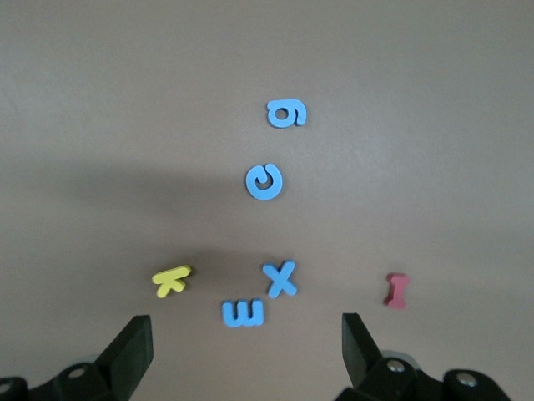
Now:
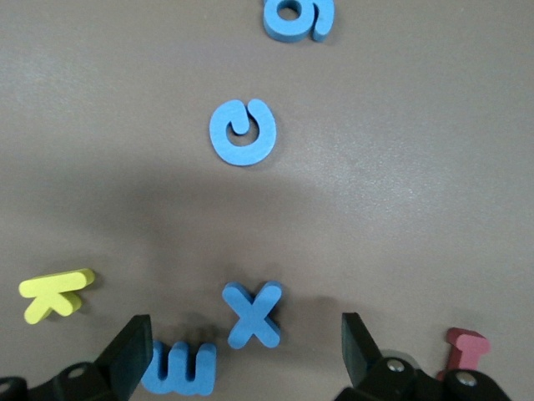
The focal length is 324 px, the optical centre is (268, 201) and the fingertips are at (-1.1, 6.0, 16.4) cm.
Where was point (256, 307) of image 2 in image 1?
[282, 274]
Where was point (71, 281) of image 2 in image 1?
[180, 272]
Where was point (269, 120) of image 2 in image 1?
[278, 174]
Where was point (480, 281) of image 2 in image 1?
[402, 245]
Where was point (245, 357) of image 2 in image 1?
[279, 302]
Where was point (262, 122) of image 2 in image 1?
[274, 175]
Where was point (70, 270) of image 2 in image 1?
[176, 267]
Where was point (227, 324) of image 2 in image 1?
[266, 286]
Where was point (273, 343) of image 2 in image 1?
[293, 292]
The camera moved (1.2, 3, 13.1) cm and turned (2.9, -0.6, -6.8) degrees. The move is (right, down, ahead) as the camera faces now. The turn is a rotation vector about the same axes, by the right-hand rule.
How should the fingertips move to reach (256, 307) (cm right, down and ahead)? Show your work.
Match in image 1: (282, 274)
Lens distortion: small, but there's too little parallax to triangulate reliably
Estimated depth ≈ 15.6 cm
Right of the camera = (x − centre x) × depth / focal length = (256 − 268) × 15.6 / 324 = -0.6 cm
Down from the camera = (y − centre y) × depth / focal length = (307 − 201) × 15.6 / 324 = 5.1 cm
Offset = (right, down, depth) − fingertips = (-0.6, 5.1, 15.6) − (-1.1, 6.0, 16.4) = (0.5, -0.9, -0.8) cm
Between the fingers? yes
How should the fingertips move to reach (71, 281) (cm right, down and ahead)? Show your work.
Match in image 1: (180, 272)
Lens distortion: small
With the camera's turn undone = (180, 272) rotated by (-2.9, 0.6, 6.8) degrees = (174, 278)
Shift in x = 174 − 71 = 103 px
Pixels from centre = 174 − 268 = -94 px
Depth = (focal length × move right − pixels from centre × move ahead) / shift = (324 × 1.2 − (-94) × 13.1) / 103 = (388.8 − (-1231.4)) / 103 = 1620.2 / 103 = 15.7 cm
Right of the camera ≈ -9.7 cm
Down from the camera ≈ 3.9 cm
Offset = (right, down, depth) − fingertips = (-9.7, 3.9, 15.7) − (-1.1, 6.0, 16.4) = (-8.6, -2.1, -0.7) cm
Between the fingers? no
